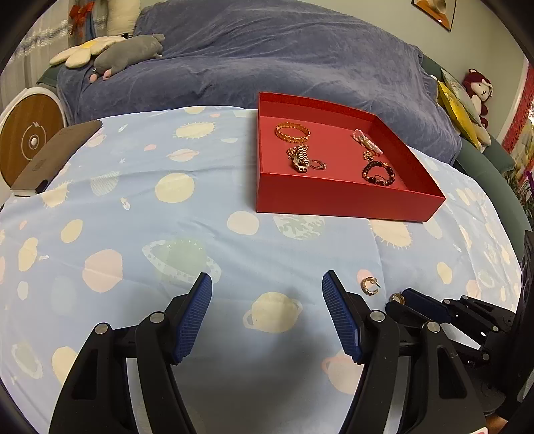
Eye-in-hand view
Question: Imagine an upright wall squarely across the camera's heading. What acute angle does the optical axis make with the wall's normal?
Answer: About 50 deg.

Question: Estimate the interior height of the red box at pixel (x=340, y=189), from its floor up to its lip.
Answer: About 0.05 m.

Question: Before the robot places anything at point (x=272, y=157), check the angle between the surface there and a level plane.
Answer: About 1 deg.

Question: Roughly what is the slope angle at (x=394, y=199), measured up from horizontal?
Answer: About 90 deg.

